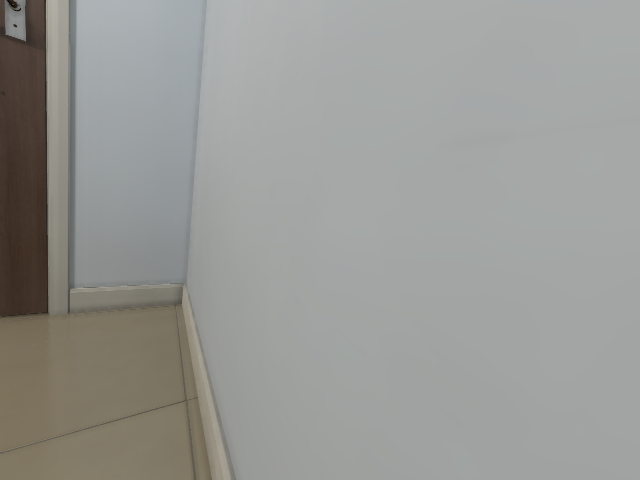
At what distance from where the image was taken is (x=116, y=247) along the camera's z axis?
997 mm

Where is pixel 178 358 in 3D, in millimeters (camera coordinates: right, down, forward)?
(-460, 385, 790)

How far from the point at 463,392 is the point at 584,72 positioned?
135 millimetres

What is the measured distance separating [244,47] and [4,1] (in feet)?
3.05

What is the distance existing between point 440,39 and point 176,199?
46.44 inches

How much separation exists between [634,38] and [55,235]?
1.34 m

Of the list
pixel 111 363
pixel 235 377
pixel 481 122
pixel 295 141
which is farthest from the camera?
pixel 111 363

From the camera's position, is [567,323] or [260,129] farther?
[260,129]

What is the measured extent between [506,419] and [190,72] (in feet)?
4.43

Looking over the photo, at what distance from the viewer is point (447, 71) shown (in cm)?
12.7

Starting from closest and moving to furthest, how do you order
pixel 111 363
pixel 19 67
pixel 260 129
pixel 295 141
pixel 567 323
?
pixel 567 323 < pixel 295 141 < pixel 260 129 < pixel 111 363 < pixel 19 67

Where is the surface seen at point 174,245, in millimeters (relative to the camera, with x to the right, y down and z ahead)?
(-662, 25, 1107)

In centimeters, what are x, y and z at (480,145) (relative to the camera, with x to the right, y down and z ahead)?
(7.4, -4.3, 11.2)

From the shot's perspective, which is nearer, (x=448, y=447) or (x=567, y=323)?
(x=567, y=323)

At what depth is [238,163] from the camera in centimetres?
46.7

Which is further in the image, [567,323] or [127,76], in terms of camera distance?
[127,76]

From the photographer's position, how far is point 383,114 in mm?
162

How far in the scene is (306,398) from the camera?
0.23 metres

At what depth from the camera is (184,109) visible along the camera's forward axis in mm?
1031

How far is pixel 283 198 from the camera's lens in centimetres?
28.8

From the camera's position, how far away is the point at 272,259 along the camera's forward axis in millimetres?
308

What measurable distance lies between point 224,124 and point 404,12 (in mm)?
544

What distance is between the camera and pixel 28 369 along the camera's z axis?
0.66 metres
